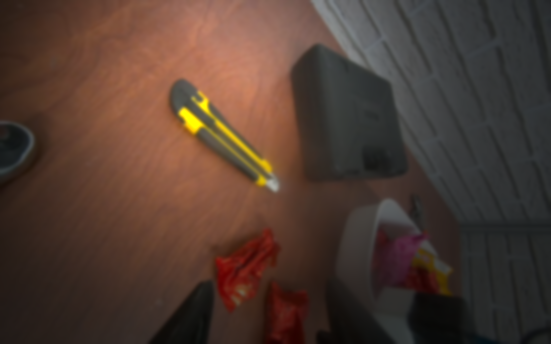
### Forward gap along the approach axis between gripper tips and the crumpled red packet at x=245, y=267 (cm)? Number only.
7.9

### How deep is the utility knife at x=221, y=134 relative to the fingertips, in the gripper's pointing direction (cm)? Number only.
16.0

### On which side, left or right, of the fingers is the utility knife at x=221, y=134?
left

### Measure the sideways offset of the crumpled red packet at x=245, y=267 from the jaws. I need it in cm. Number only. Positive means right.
-2.8

